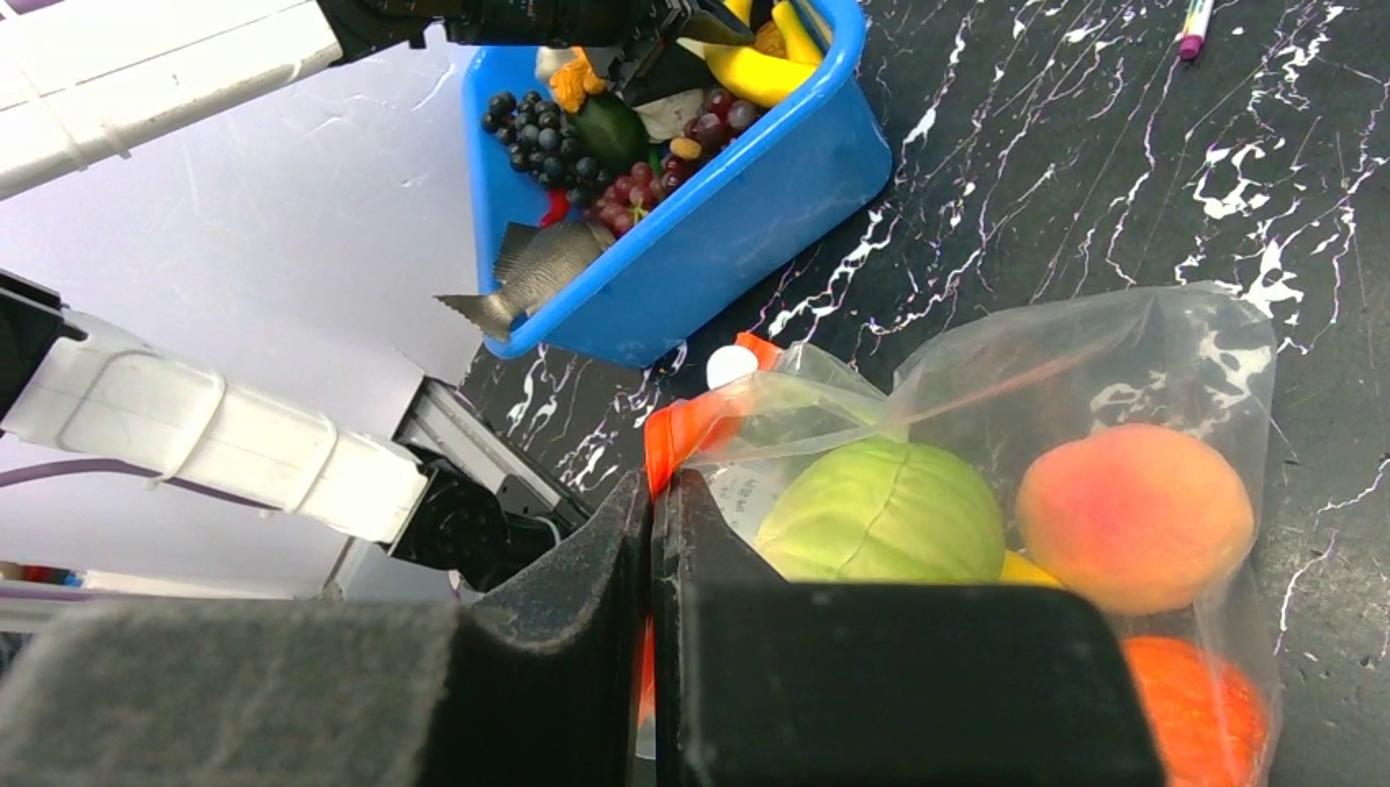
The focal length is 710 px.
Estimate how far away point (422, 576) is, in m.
0.671
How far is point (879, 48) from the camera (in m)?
0.522
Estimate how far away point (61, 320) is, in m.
0.314
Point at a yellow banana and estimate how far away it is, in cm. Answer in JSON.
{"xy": [799, 50], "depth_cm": 50.6}
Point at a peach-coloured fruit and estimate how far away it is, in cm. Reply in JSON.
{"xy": [1136, 515], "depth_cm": 29.2}
